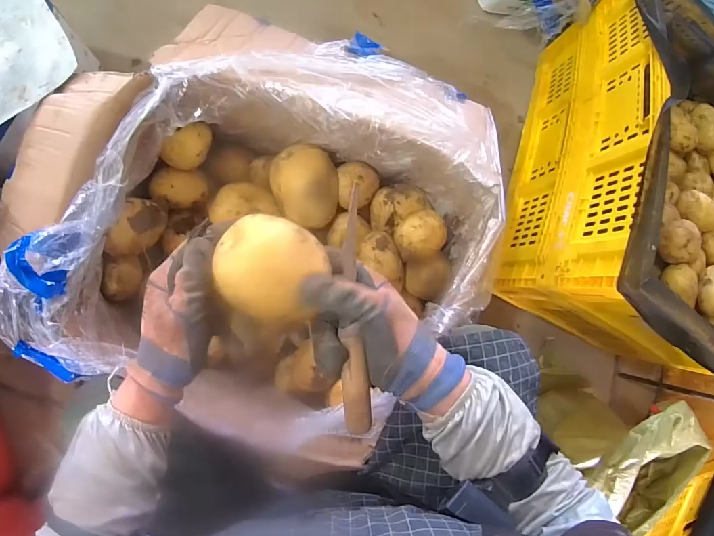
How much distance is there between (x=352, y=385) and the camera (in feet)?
1.131

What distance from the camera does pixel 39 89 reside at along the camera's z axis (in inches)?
15.91

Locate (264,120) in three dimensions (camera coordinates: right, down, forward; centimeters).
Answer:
(-11.1, -18.6, 49.4)

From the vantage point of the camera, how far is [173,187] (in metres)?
0.533

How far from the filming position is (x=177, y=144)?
1.665 feet

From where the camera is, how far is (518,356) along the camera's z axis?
0.398m

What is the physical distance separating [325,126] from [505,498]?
42.4cm

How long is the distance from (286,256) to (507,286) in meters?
0.529

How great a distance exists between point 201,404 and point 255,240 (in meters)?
0.256

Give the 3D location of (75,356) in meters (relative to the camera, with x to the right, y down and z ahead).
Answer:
(-0.308, 0.100, 0.379)

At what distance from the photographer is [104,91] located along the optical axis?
0.395m

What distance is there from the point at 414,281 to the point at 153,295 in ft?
1.096

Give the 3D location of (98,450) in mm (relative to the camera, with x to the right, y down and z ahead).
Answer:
(-206, 152, 270)

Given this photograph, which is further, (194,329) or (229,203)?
(229,203)

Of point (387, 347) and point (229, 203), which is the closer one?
point (387, 347)

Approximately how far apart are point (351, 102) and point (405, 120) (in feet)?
0.212

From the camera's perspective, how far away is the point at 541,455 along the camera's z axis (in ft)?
1.045

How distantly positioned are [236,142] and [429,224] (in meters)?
0.338

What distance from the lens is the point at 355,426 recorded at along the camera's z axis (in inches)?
14.11

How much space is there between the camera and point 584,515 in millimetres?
268
